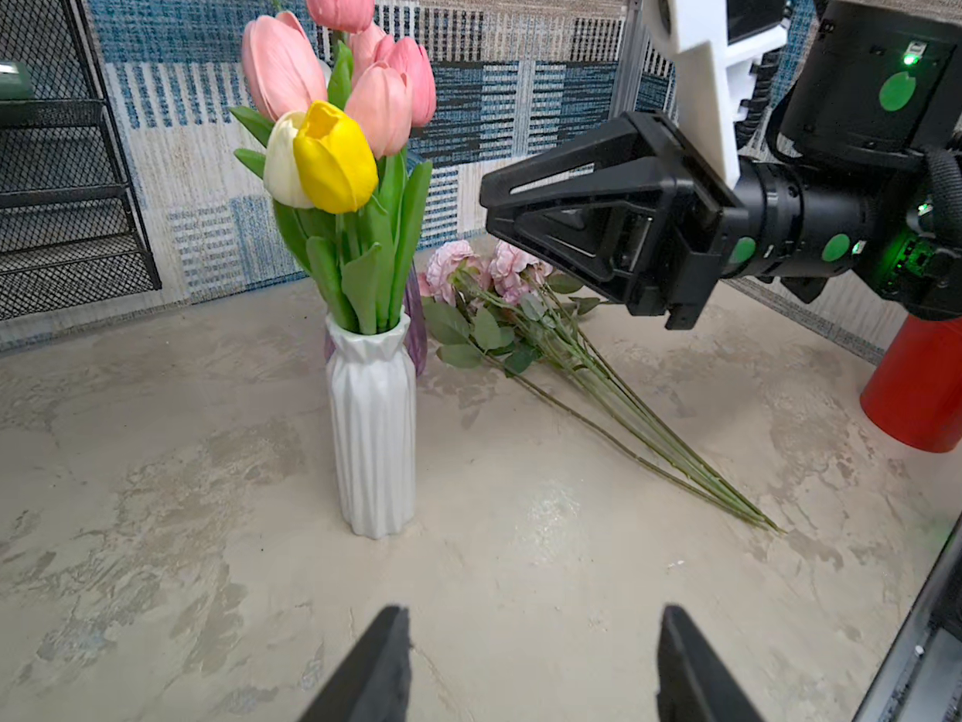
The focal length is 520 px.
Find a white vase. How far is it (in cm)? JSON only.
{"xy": [369, 369], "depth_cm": 33.4}
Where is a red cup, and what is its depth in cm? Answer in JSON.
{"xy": [941, 376], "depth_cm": 55.3}
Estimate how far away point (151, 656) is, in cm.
33.3
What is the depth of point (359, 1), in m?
0.266
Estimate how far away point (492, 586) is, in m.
0.399
